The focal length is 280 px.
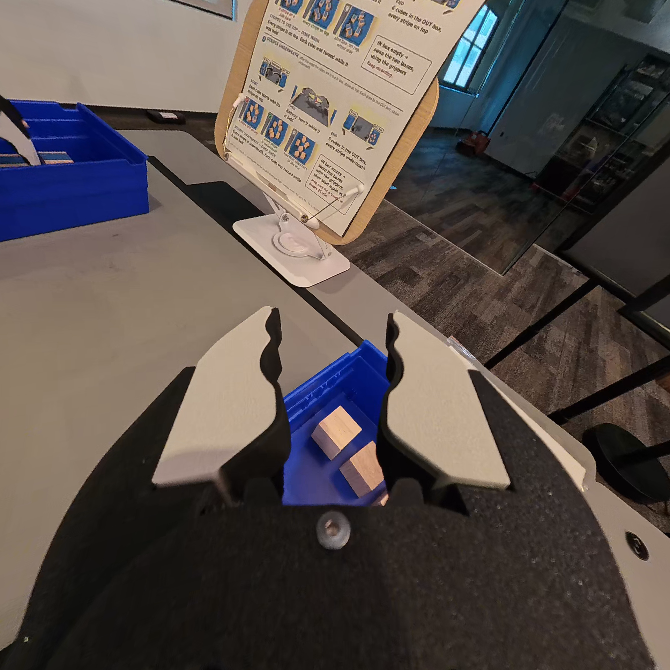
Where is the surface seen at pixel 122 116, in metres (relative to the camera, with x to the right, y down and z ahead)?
(-1.791, -1.844, 2.367)

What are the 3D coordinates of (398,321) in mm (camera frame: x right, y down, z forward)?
(26, -5, 114)

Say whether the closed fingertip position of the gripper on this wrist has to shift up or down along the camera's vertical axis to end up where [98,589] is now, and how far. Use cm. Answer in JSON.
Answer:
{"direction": "down", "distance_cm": 5.0}

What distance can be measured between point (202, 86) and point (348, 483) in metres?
3.692

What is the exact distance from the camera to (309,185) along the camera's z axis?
1.356 feet

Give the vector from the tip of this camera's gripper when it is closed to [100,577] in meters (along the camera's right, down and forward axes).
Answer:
(-0.038, 0.050, -0.097)

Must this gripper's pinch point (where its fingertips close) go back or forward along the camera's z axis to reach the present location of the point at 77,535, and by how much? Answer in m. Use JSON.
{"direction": "back", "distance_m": 0.092}

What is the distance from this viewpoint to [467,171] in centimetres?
470.1

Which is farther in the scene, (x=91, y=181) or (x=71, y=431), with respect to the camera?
(x=91, y=181)

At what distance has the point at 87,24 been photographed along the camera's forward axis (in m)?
1.954

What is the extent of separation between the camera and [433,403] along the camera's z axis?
0.257ft

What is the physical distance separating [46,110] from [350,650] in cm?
79.6

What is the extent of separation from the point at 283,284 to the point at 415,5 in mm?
389

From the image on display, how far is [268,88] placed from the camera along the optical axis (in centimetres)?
41.9

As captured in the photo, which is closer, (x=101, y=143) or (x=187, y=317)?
(x=187, y=317)

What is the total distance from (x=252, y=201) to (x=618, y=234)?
0.879 meters

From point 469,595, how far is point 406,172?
4359 mm

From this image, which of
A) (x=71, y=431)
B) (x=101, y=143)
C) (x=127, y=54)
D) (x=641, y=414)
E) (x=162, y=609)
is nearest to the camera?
(x=162, y=609)

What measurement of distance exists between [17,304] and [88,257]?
0.369ft

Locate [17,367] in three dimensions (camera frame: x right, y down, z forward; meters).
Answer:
(-0.348, 0.035, 0.308)

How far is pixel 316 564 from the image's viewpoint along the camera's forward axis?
0.146 ft

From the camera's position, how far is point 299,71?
1.278ft

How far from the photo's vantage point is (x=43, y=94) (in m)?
1.996

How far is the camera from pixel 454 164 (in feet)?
15.621

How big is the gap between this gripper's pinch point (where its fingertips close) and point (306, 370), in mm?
281

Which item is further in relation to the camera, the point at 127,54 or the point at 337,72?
the point at 127,54

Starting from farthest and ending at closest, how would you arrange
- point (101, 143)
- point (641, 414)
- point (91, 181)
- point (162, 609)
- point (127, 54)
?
point (127, 54) > point (641, 414) > point (101, 143) > point (91, 181) > point (162, 609)
